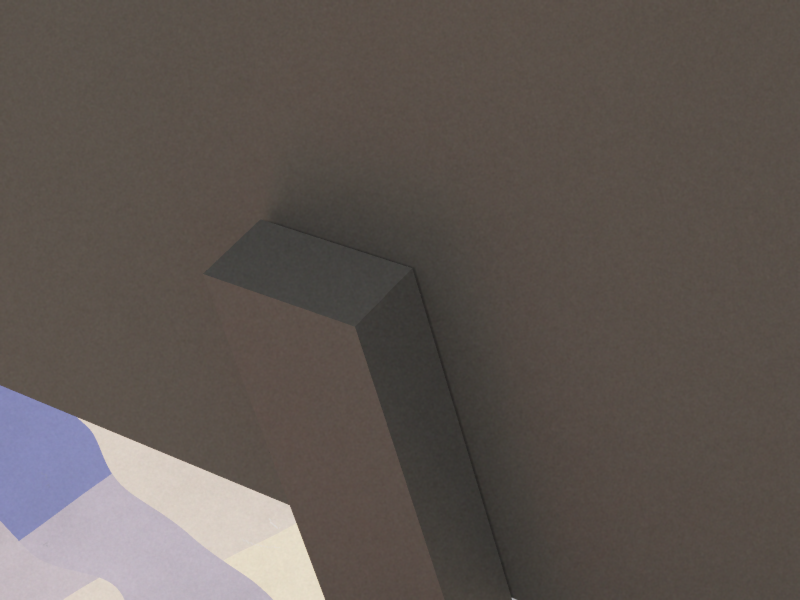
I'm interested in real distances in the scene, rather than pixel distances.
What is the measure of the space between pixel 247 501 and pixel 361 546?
30.5 cm

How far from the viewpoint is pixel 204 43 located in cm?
62.6

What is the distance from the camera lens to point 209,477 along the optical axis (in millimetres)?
1012

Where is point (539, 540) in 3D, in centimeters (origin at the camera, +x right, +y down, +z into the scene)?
(4.0, 6.9, 68.3)

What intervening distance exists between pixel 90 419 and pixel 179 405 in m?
0.061

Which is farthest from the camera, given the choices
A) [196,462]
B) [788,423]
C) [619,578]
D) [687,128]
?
[196,462]

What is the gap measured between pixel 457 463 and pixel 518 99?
0.147 metres

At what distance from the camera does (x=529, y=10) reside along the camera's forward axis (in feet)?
1.754

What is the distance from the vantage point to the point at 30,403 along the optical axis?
107.8 cm

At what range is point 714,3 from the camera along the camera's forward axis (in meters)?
0.496

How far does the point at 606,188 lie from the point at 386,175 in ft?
0.246

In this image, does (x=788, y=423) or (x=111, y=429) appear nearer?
(x=788, y=423)

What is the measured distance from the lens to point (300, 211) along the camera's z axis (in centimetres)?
65.0

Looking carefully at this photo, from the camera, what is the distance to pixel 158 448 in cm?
80.2

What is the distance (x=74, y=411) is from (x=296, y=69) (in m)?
0.254

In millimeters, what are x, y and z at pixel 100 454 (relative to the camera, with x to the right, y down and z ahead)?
(-131, 68, 1039)

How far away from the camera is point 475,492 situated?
682 millimetres

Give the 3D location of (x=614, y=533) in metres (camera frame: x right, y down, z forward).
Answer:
(0.059, 0.064, 0.655)

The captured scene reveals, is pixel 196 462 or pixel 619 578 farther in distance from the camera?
pixel 196 462

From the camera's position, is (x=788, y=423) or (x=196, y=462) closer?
(x=788, y=423)

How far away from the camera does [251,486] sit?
2.548 ft

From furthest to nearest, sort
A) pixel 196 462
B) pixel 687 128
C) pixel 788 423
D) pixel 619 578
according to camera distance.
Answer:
1. pixel 196 462
2. pixel 619 578
3. pixel 788 423
4. pixel 687 128

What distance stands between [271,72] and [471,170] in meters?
0.064
